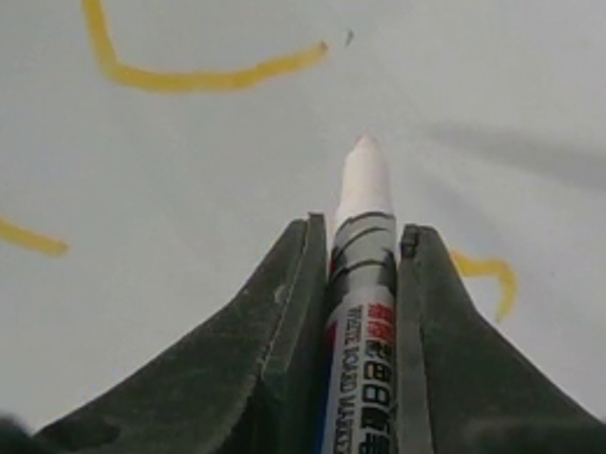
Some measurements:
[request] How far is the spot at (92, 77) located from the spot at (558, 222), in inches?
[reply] about 4.0 in
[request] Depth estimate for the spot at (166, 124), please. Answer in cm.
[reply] about 20.5 cm
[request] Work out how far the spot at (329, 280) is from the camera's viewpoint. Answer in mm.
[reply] about 134 mm
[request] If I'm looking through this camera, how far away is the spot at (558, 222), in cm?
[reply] about 21.9 cm
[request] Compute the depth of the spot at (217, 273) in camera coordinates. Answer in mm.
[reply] about 223 mm
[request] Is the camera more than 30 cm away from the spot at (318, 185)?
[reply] nope
